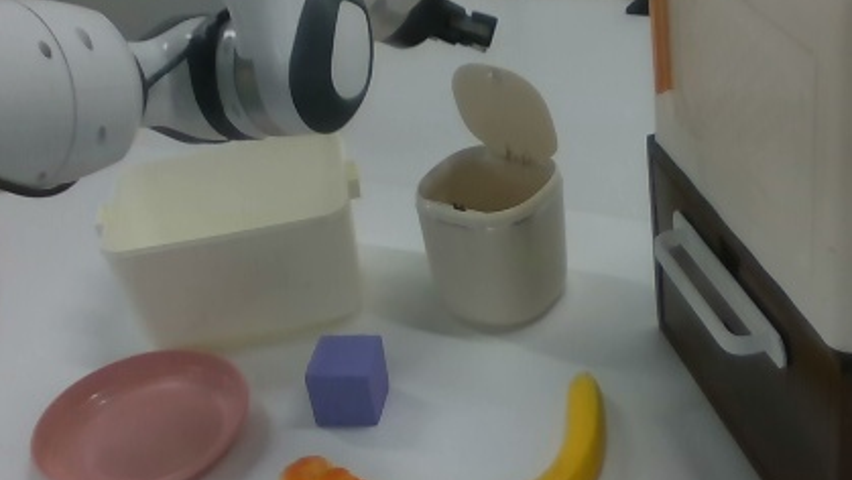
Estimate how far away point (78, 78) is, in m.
0.679
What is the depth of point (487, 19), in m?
1.066
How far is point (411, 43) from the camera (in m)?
1.048
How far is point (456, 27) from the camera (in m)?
1.060
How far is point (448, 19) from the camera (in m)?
1.052
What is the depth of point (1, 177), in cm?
66.6
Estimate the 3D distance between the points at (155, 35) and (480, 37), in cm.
28.1
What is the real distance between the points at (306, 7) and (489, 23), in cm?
23.2
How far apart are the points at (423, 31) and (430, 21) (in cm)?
1.0
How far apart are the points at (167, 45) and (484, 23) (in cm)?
28.3
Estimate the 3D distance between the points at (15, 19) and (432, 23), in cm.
43.2
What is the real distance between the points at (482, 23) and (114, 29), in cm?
41.6
